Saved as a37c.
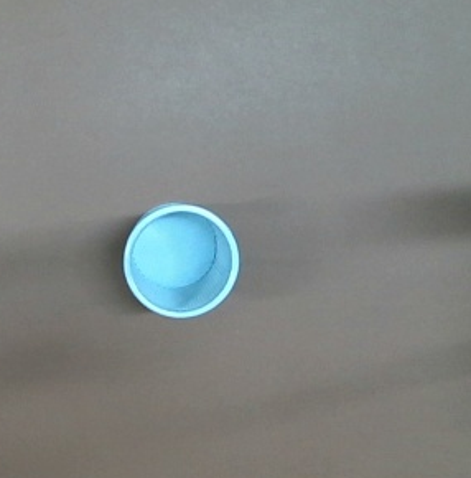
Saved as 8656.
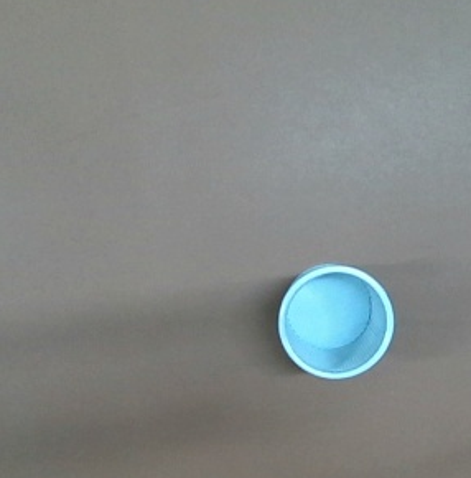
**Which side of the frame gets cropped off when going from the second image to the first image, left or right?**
left

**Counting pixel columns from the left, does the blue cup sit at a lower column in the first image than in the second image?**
yes

